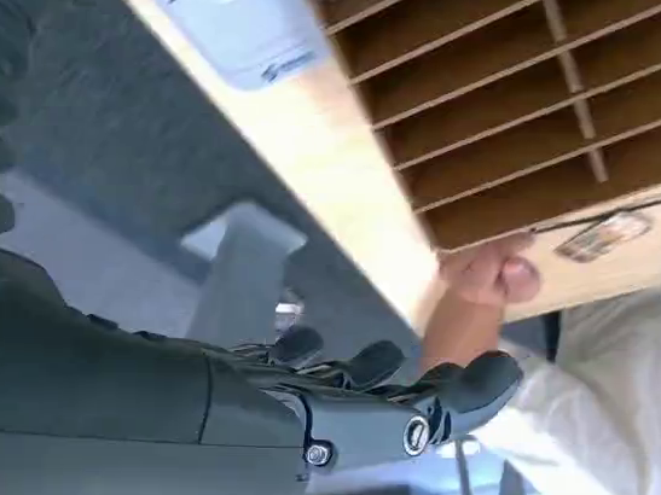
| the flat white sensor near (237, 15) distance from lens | 300 mm. |
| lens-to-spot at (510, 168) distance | 273 mm. |
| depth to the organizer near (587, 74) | 247 mm. |
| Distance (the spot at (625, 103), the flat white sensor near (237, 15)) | 216 mm. |
